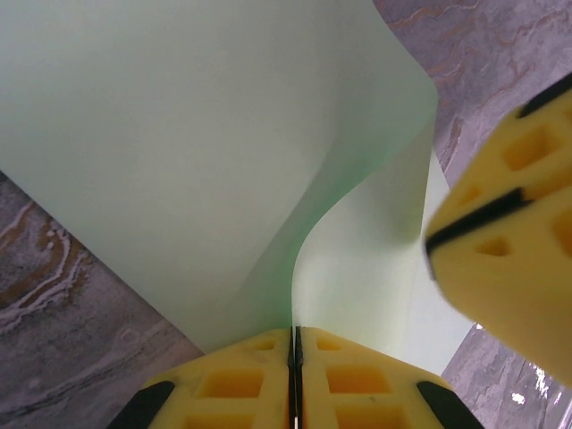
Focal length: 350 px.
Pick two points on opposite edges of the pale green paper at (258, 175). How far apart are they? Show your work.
True size ≈ 11.1 cm
Endpoints: (8, 175), (426, 175)
Apparent size = 426 − 8 = 418 px
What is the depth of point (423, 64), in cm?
11.2
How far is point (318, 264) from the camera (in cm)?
9.8
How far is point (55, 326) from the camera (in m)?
0.065
